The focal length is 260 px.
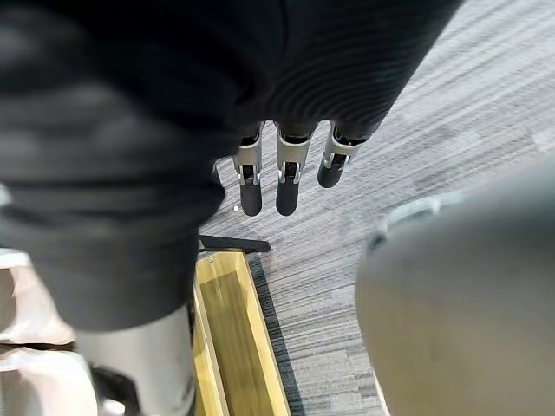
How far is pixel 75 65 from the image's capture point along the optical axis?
3.2 cm

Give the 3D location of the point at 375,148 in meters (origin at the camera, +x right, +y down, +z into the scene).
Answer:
(0.218, -0.145, 0.540)

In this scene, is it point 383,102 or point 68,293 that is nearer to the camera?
point 68,293

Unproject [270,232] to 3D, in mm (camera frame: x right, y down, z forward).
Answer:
(-1, 35, 641)

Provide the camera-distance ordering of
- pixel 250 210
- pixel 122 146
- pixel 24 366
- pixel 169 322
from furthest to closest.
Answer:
pixel 24 366 > pixel 250 210 > pixel 169 322 > pixel 122 146

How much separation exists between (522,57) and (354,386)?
0.679m

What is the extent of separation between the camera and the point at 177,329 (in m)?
0.062

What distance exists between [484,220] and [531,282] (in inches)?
2.16

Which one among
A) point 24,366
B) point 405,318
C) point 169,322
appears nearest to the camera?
point 169,322

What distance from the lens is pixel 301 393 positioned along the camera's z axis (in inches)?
22.59

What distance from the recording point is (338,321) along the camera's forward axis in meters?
0.549

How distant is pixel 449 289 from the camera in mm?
93

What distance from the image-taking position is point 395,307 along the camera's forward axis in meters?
0.107

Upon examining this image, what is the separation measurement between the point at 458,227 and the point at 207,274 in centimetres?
52.5

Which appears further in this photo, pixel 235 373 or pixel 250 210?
pixel 235 373

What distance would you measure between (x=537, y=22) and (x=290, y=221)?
57.2 centimetres

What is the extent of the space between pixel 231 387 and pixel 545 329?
1.899 ft

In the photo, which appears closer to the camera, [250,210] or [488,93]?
[250,210]

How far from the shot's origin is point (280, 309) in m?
0.614

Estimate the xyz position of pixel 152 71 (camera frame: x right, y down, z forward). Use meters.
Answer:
(-0.016, -0.020, 0.035)

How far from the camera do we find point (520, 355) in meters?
0.072

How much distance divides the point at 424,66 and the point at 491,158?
21.9 cm

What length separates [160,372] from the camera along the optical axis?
0.061 meters
